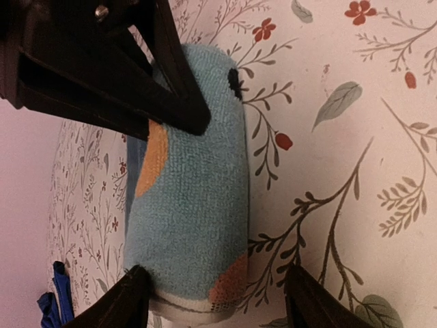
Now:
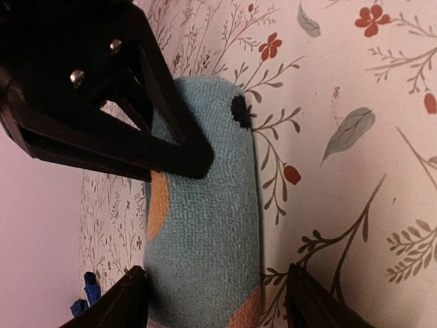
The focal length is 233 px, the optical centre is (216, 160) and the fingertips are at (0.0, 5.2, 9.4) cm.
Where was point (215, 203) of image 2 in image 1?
[212, 159]
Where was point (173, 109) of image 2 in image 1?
[178, 66]
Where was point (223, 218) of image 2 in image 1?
[219, 174]
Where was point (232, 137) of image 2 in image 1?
[228, 102]
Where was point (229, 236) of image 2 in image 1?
[223, 193]
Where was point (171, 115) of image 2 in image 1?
[176, 71]
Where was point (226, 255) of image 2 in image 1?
[219, 212]
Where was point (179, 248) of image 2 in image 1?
[173, 202]
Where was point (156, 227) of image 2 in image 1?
[149, 181]
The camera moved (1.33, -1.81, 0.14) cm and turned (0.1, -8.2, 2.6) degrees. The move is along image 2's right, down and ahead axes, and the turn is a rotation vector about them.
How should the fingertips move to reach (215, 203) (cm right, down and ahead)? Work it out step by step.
Match in image 1: (212, 159)
Lens distortion: small
Without the rotation = (212, 159) rotated by (-0.1, 8.2, -2.6) degrees = (245, 159)
Shift in y = 159 − 203 = -44 px
Pixels from centre = 159 − 160 = -1 px
Depth = (focal length × move down − pixels from centre × move ahead) ÷ shift = (233 × (-1.81) − (-1) × 0.14) ÷ (-44) = (-421.73 − (-0.14)) ÷ (-44) = -421.59 ÷ (-44) = 9.6 cm
Right of the camera = (x − centre x) × depth ÷ focal length = (215 − 216) × 9.6 ÷ 233 = 0.0 cm
Down from the camera = (y − centre y) × depth ÷ focal length = (203 − 160) × 9.6 ÷ 233 = 1.8 cm
From the fingertips = (right, down, depth) − fingertips = (0.0, 1.8, 9.6) − (0.0, 5.2, 9.4) = (0.0, -3.4, 0.2) cm
Between the fingers? no
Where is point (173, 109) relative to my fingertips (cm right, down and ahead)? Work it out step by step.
Match in image 1: (178, 66)
Lens distortion: too large to triangulate
Estimated depth ≈ 9.3 cm
Right of the camera = (x − centre x) × depth ÷ focal length = (173 − 216) × 9.3 ÷ 233 = -1.7 cm
Down from the camera = (y − centre y) × depth ÷ focal length = (109 − 160) × 9.3 ÷ 233 = -2.0 cm
From the fingertips = (right, down, depth) − fingertips = (-1.7, -2.0, 9.3) − (0.0, 5.2, 9.4) = (-1.7, -7.2, -0.1) cm
Between the fingers? no
